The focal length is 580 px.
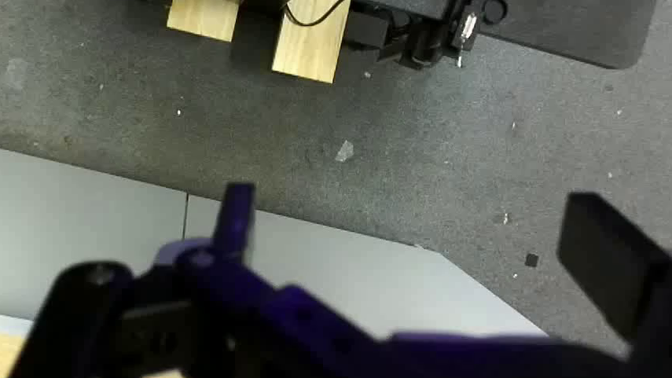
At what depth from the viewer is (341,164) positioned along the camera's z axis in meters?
1.015

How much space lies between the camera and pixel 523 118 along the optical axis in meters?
1.093

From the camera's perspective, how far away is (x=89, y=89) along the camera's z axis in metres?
0.882

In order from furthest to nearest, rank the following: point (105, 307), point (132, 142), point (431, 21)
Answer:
point (132, 142) > point (431, 21) > point (105, 307)

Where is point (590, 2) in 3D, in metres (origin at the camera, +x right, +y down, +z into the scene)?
(0.188, -0.139, 0.439)

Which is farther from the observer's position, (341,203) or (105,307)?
(341,203)

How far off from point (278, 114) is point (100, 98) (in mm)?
291

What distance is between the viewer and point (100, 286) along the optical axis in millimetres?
102

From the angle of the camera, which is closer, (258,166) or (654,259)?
(654,259)

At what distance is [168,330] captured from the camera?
4.45 inches

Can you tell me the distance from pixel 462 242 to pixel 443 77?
1.005 feet

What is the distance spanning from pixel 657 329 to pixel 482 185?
1.021 metres

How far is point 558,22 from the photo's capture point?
43.7 cm

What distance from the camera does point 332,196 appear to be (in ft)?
3.344

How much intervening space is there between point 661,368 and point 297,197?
0.925 meters

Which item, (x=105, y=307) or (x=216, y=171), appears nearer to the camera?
(x=105, y=307)

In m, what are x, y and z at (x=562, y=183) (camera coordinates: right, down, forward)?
(0.426, -0.012, 1.133)

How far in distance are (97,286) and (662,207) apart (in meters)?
1.286

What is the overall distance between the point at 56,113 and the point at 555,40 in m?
0.743

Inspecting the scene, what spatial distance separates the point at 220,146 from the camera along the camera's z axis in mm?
951

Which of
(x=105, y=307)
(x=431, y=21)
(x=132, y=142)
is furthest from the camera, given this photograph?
(x=132, y=142)

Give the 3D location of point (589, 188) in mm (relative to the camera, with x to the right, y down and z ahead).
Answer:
(482, -3, 1149)

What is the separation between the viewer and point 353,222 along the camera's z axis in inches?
40.80
